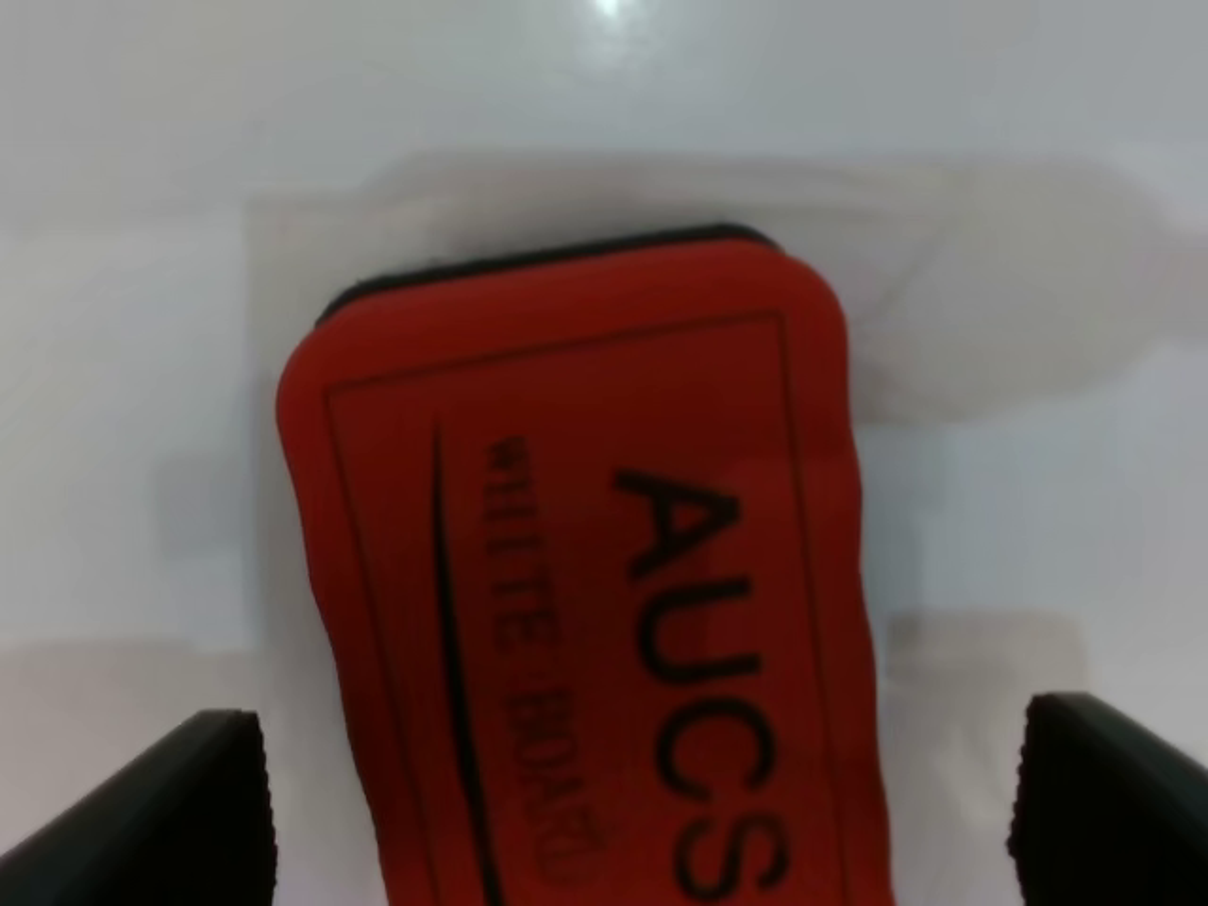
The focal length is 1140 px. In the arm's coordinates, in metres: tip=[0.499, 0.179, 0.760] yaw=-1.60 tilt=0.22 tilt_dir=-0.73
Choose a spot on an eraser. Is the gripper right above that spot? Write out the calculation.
Eraser: at (586, 587)
Going straight down, the gripper lands at: (646, 739)
Offset right in the image ≈ -0.007 m
Offset up in the image ≈ 0.022 m
Image right, in the arm's axes = (cos(yaw), sin(yaw)) = (cos(-1.60), sin(-1.60)) = (-0.029, -1.000)
Image up, in the arm's axes = (-sin(yaw), cos(yaw)) = (1.000, -0.029)
Move = offset right · image right + offset up · image up = -0.007 · (-0.029, -1.000) + 0.022 · (1.000, -0.029) = (0.022, 0.006) m
Target = tip + move = (0.499, 0.179) + (0.022, 0.006) = (0.521, 0.185) m
Distance to move = √(0.022² + 0.006²) = 0.023 m
Lined up (within 0.02 m)? 0.023 ≥ 0.02, so no
